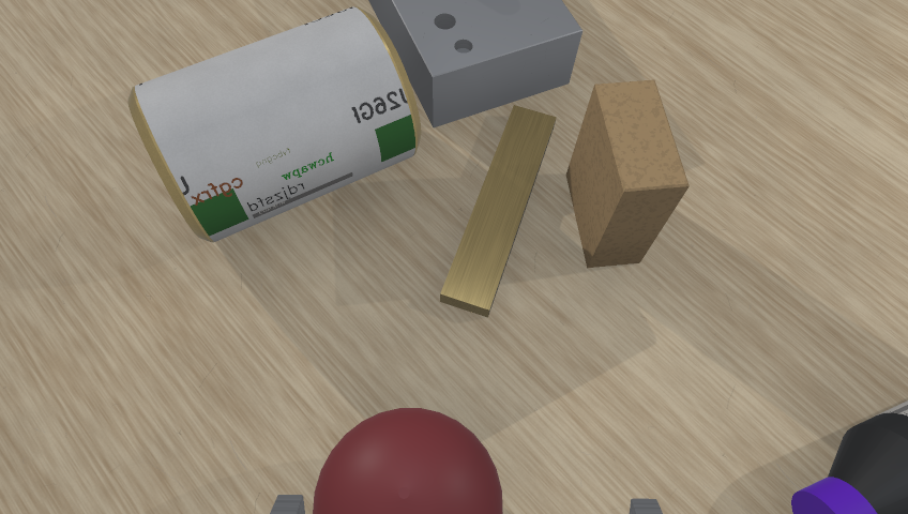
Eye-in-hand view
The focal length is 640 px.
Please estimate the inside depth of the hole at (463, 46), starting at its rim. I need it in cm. 0.6
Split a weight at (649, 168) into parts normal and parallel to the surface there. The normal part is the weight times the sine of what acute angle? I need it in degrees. 90
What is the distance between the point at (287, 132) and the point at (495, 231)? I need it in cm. 10.5
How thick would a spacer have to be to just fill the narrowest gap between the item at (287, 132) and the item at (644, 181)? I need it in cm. 7.4
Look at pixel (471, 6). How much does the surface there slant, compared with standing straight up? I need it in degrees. 90
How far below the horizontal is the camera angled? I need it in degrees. 64
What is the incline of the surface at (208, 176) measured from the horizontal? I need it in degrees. 53
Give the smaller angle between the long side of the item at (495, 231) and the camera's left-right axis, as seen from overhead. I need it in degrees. 71
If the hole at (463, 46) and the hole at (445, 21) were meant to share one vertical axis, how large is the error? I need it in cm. 1.9
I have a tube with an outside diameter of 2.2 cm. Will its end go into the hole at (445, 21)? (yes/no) No
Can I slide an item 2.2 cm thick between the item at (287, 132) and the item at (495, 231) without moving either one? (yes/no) Yes
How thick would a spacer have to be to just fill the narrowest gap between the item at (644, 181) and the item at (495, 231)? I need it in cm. 1.4
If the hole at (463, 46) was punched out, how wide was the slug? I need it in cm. 0.9
